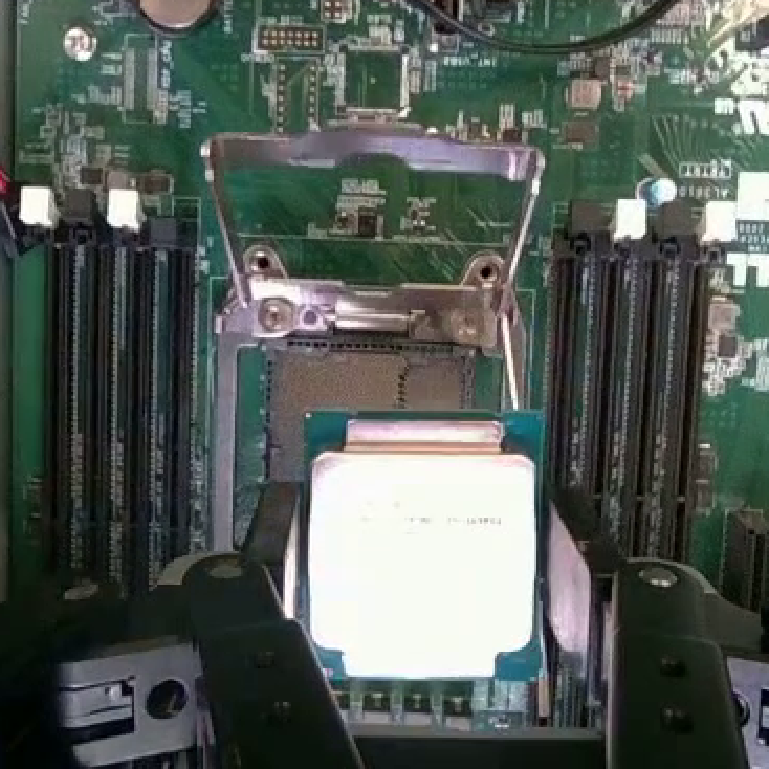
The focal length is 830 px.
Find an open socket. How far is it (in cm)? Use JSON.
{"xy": [380, 376], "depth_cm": 20.2}
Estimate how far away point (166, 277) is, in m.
0.21
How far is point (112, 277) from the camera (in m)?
0.20
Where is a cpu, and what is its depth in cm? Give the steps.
Pixel: (422, 556)
Edges: (420, 680), (423, 414)
Span in pixels = sqrt((423 - 420)^2 + (680 - 414)^2) = 266 px
Actual span ≈ 4.5 cm
Depth = focal length * actual span / span in pixels = 830 * 4.5 / 266 = 14.0 cm
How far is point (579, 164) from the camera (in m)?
0.20
